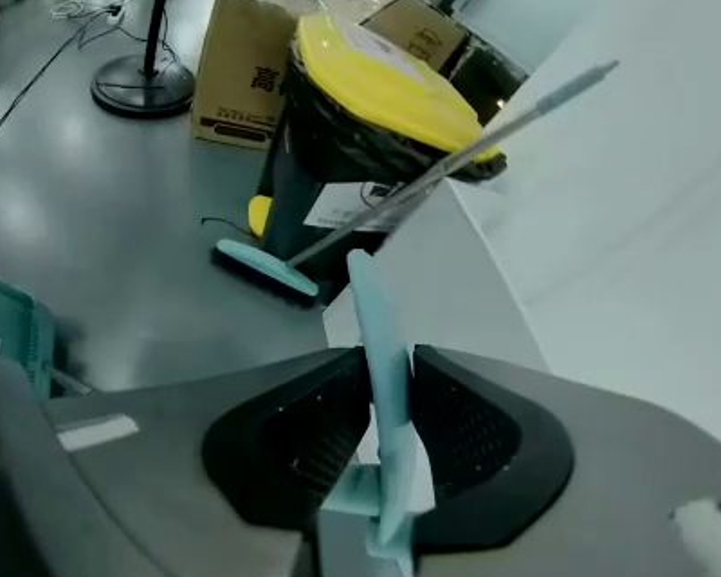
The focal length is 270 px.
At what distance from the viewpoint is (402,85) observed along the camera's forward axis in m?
0.316

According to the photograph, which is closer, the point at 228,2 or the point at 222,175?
the point at 228,2

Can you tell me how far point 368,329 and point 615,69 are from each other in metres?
0.548

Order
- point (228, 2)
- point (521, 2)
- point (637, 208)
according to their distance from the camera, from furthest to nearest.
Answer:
point (521, 2)
point (228, 2)
point (637, 208)

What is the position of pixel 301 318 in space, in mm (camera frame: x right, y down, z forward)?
(-148, 77, 701)

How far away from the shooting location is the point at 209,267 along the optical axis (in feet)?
2.081

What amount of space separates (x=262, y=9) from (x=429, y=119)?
0.565 m

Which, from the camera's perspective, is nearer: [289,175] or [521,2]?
[289,175]

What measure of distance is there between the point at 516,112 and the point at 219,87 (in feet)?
2.600

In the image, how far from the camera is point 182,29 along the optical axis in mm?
973

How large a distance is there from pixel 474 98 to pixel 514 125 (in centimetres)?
105.6

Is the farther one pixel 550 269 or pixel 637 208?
pixel 550 269

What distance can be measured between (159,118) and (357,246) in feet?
2.655

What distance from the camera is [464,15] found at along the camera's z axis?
29.86 inches

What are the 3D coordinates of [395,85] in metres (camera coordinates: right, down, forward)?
(0.044, -0.283, 0.308)

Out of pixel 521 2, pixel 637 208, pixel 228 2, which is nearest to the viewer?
pixel 637 208

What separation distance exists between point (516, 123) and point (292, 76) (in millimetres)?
332

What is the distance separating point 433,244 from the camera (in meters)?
0.378

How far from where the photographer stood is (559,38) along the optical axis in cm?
47.9

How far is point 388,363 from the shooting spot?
0.112 meters

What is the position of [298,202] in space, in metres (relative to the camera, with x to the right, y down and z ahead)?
(-0.115, -0.150, 0.468)

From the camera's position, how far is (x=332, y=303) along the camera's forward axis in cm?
68.7

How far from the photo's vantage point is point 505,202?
46.1cm
